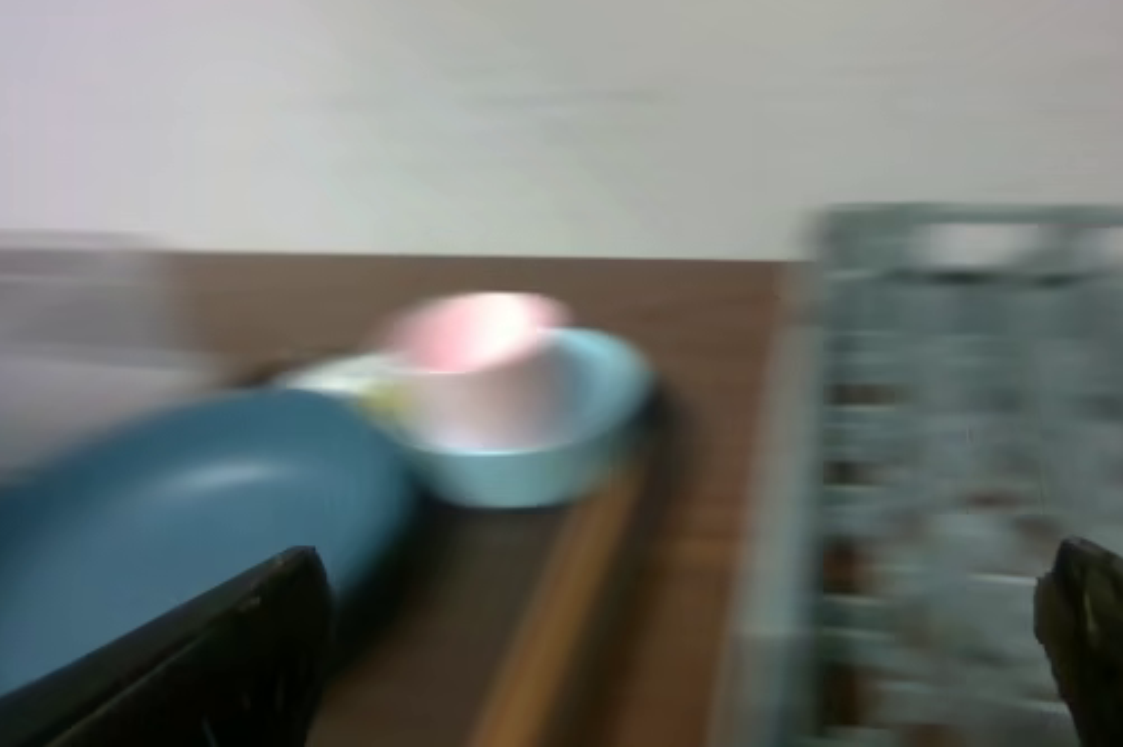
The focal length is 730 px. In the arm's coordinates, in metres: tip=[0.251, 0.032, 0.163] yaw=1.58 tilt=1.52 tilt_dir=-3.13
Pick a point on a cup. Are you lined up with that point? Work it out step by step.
Cup: pixel (473, 343)
Where the gripper would land if lowered vertically: below the image
Error right in the image ≈ -0.111 m
Error up in the image ≈ 0.263 m
Image right, in the arm's axes = (cos(yaw), sin(yaw)) = (cos(1.58), sin(1.58)) = (-0.009, 1.000)
Image up, in the arm's axes = (-sin(yaw), cos(yaw)) = (-1.000, -0.009)
Move = error right × image right + error up × image up = -0.111 × (-0.009, 1.000) + 0.263 × (-1.000, -0.009) = (-0.262, -0.113) m
Goal = tip + move = (0.251, 0.032) + (-0.262, -0.113) = (-0.011, -0.081) m
Distance to move = √((-0.262)² + (-0.113)²) = 0.285 m
Lined up (within 0.02 m)? 0.285 ≥ 0.02, so no
